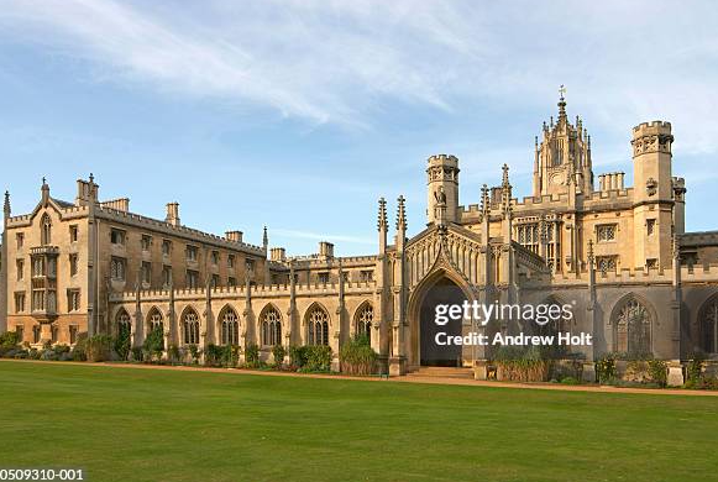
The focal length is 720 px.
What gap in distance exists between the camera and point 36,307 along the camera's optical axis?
2165 inches

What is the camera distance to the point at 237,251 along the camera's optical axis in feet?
219

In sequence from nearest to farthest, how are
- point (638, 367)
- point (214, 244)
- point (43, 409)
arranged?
point (43, 409)
point (638, 367)
point (214, 244)

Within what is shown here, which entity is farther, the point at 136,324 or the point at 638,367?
the point at 136,324

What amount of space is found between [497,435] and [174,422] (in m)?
7.85

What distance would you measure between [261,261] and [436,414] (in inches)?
1983

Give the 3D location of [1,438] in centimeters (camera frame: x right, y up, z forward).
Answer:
(-714, -394, 1431)

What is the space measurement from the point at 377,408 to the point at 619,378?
56.8ft

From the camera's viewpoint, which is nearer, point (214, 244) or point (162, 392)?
point (162, 392)

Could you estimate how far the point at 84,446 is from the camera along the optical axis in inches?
536

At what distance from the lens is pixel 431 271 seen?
40.5m

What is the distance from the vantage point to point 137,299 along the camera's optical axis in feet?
173

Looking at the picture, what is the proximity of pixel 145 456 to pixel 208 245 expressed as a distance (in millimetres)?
51529

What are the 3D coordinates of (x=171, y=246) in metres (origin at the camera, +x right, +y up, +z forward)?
(-15.63, -0.46, 59.57)

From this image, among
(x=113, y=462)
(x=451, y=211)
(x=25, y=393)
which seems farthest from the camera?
(x=451, y=211)

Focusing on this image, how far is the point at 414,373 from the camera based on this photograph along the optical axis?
40057 mm

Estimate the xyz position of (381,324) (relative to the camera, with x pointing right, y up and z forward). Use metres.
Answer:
(1.27, -4.79, 41.22)

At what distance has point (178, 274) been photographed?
59900mm

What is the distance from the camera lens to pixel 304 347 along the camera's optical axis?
43.9 metres

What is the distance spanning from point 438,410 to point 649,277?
18.4 meters

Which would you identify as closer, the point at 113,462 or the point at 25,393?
the point at 113,462

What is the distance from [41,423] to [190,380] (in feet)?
64.8

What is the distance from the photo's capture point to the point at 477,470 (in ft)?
40.2
